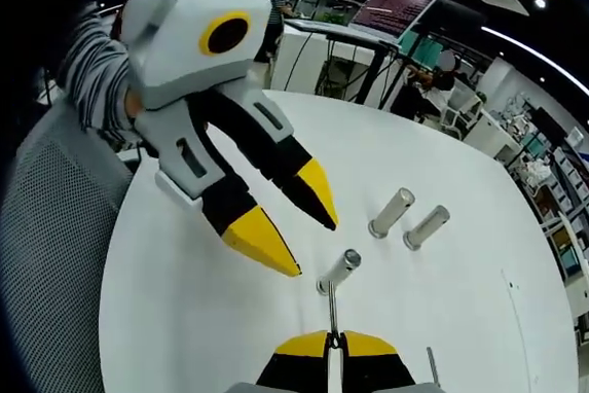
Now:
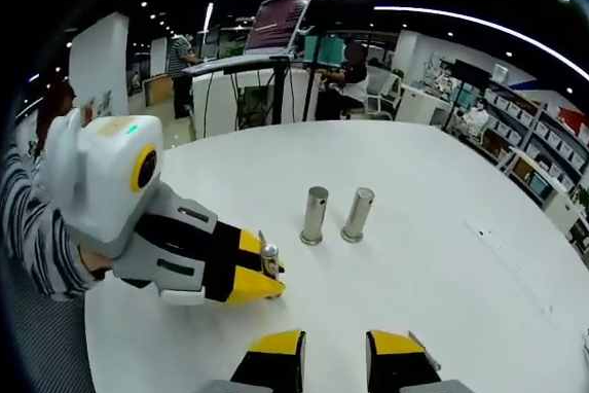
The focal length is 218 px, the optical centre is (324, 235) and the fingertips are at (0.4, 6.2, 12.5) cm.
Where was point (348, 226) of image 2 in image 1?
[414, 234]
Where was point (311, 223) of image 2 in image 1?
[385, 218]
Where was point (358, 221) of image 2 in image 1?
[424, 233]
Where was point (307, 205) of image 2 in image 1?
[390, 202]
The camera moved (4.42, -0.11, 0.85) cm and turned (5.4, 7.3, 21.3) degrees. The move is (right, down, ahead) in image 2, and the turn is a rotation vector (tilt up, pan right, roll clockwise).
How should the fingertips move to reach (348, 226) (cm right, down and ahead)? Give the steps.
Same point in image 1: (414, 234)
Lens distortion: too large to triangulate
Estimated depth: about 24.7 cm
Right of the camera = (x - centre x) * depth / focal length = (348 - 324) * 24.7 / 218 = 2.7 cm
Down from the camera = (y - centre y) * depth / focal length = (226 - 235) * 24.7 / 218 = -1.0 cm
Offset = (right, down, depth) - fingertips = (2.7, -1.0, 24.7) - (0.4, 6.2, 12.5) = (2.3, -7.2, 12.2) cm
If I closed now, would that point be between the fingertips? no
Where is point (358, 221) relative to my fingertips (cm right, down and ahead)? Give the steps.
Same point in image 1: (424, 233)
Lens distortion: too large to triangulate
Estimated depth: about 23.6 cm
Right of the camera = (x - centre x) * depth / focal length = (358 - 324) * 23.6 / 218 = 3.7 cm
Down from the camera = (y - centre y) * depth / focal length = (221 - 235) * 23.6 / 218 = -1.5 cm
Offset = (right, down, depth) - fingertips = (3.7, -1.5, 23.6) - (0.4, 6.2, 12.5) = (3.3, -7.7, 11.1) cm
If I closed now, would that point be between the fingertips? no
